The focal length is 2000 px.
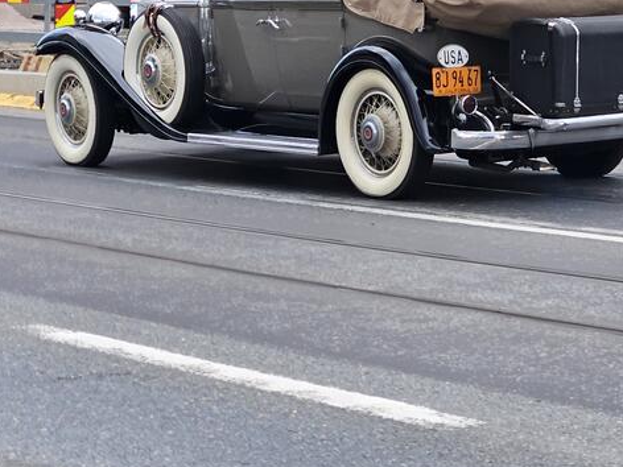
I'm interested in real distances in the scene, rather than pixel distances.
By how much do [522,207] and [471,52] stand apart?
92 centimetres

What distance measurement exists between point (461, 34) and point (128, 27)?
11.8ft

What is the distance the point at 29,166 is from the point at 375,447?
8.18 m

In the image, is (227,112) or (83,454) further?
(227,112)

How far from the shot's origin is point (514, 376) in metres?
6.88

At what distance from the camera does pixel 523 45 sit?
36.3 ft

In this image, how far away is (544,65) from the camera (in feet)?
36.0

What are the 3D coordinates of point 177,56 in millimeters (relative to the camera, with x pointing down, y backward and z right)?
(-1113, -12516, -841)

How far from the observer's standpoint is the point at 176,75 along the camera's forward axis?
1257cm

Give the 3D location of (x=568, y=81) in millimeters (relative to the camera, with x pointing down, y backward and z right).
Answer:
(-843, -11008, 1423)

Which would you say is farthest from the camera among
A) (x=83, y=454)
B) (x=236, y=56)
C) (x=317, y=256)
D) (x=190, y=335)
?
(x=236, y=56)

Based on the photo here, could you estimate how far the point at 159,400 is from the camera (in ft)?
21.6

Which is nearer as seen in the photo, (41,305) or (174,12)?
(41,305)

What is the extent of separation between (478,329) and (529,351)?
47 cm

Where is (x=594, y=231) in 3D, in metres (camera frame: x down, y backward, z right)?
(-0.01, -10.25, 1.46)

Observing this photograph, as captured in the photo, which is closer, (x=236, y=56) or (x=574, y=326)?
(x=574, y=326)

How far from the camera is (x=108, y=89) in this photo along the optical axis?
42.9ft

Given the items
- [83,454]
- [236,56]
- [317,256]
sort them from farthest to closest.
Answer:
[236,56] → [317,256] → [83,454]

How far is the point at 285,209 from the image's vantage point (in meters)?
11.4

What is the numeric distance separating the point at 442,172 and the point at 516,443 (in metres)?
7.04

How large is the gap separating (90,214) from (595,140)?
2.90 m

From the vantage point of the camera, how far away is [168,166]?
13.7 meters

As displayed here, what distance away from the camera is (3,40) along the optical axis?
784 inches
